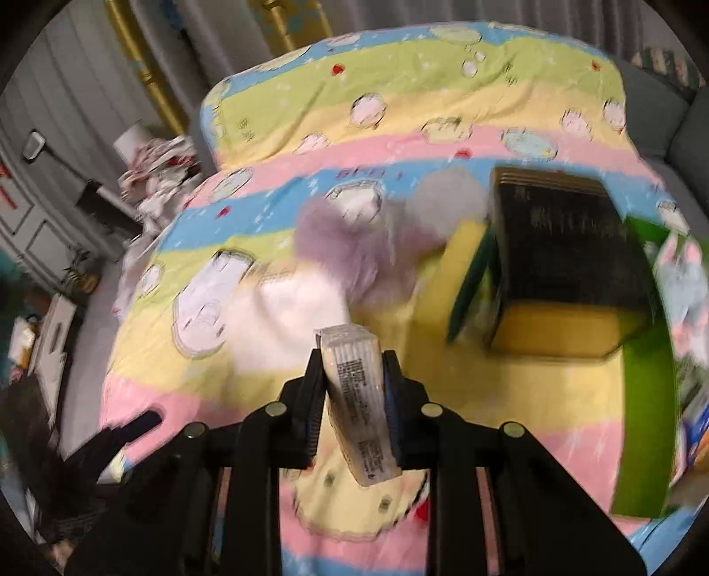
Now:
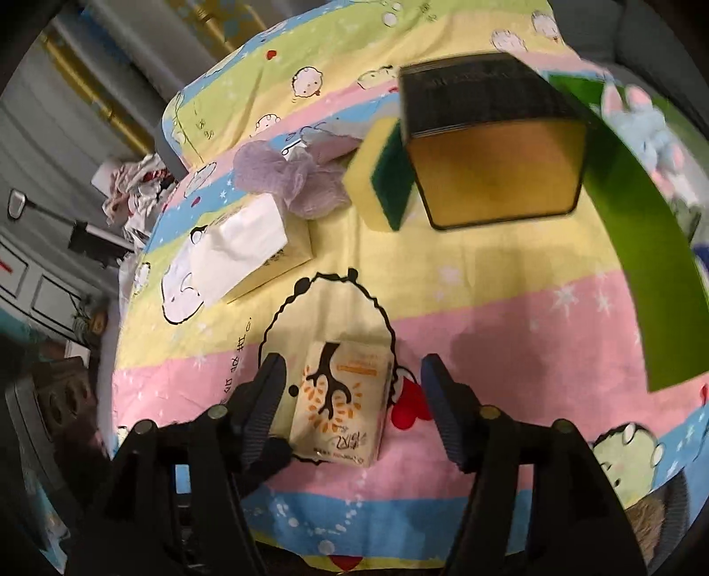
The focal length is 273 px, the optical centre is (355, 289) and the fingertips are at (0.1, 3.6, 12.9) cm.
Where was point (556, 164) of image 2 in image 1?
[607, 325]
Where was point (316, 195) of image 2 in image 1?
[381, 288]
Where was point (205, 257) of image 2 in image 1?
[245, 320]
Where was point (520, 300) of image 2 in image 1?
[538, 433]
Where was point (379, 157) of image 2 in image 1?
[463, 284]
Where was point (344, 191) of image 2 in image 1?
[409, 290]
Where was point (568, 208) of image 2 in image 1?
[602, 354]
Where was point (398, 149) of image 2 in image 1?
[477, 268]
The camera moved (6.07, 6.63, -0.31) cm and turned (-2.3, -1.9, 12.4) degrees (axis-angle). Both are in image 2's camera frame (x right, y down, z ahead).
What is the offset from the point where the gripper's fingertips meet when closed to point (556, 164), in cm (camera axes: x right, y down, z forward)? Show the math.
In image 1: (607, 325)
Lens distortion: too large to triangulate
Depth by eye ~ 12.3 cm
Right of the camera ~ 12.7 cm
Down from the camera ~ -7.9 cm
Offset = (right, down, depth) - fingertips = (12.7, -7.9, 12.3) - (0.1, 3.6, 12.9) = (12.6, -11.5, -0.6) cm
Would closing now pinch that exact spot? no
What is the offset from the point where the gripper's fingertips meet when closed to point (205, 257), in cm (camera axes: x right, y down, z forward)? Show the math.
In image 1: (245, 320)
Lens distortion: too large to triangulate
Depth by eye ~ 22.4 cm
Right of the camera ~ -14.0 cm
Down from the camera ~ -3.0 cm
Offset = (right, down, depth) - fingertips = (-14.0, -3.0, 22.4) - (0.1, 3.6, 12.9) = (-14.1, -6.6, 9.5) cm
Would closing now pinch that exact spot? no
